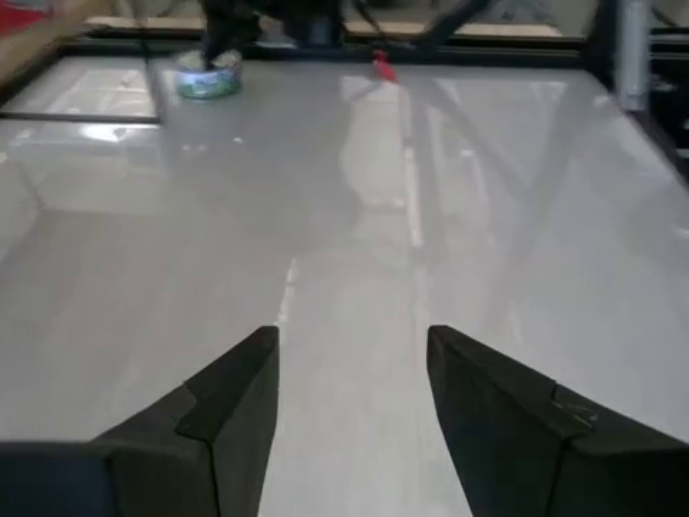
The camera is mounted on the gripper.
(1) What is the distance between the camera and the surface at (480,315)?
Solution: 32.6 cm
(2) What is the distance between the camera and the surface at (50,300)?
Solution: 31.8 cm
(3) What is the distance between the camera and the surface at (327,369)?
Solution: 28.9 cm
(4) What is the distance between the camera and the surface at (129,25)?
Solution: 68.0 cm
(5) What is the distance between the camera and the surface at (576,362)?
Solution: 30.1 cm
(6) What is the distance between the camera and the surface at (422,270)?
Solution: 35.6 cm
